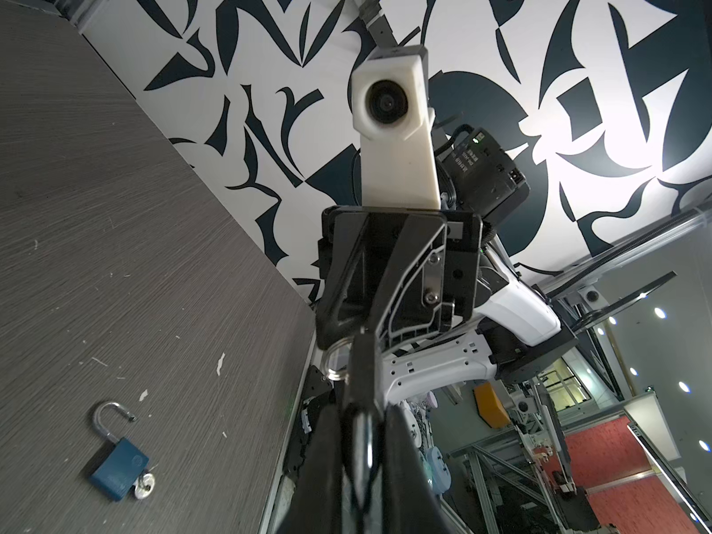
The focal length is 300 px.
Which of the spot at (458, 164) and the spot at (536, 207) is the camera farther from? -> spot at (536, 207)
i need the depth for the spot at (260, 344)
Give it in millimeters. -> 542
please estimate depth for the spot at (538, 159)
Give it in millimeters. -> 622
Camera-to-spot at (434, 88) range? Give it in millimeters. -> 577
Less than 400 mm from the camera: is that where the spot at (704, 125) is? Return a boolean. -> False
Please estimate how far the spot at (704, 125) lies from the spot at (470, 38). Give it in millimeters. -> 499
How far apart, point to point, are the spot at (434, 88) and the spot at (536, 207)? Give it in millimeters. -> 336
